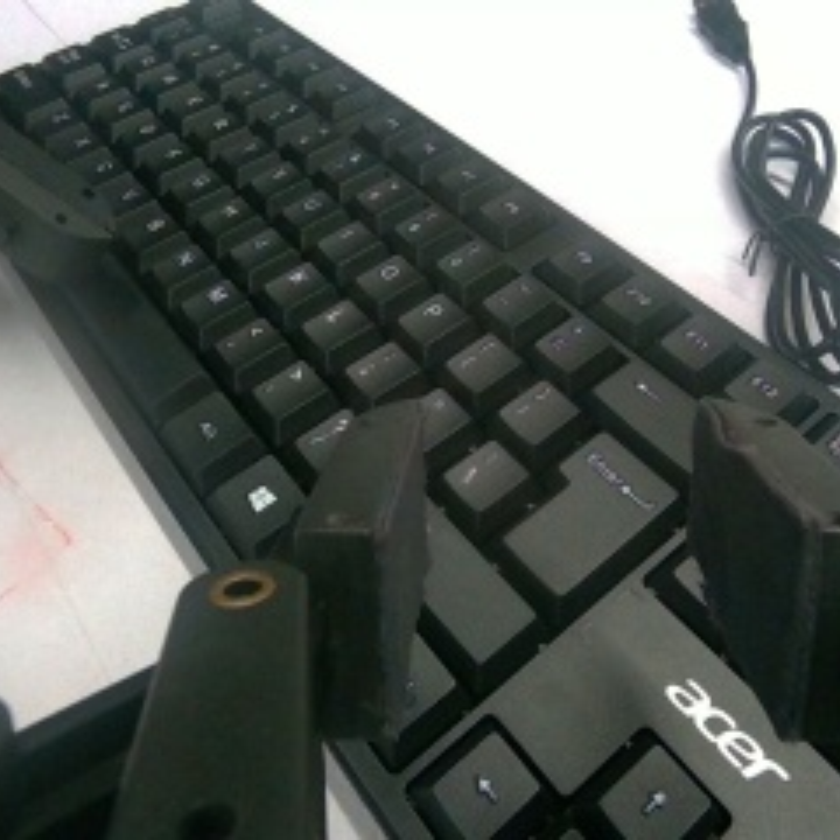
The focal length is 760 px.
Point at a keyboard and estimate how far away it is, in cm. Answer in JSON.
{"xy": [348, 274], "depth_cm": 19.6}
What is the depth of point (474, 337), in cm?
18.3
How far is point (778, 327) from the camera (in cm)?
20.5
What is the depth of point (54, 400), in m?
0.201
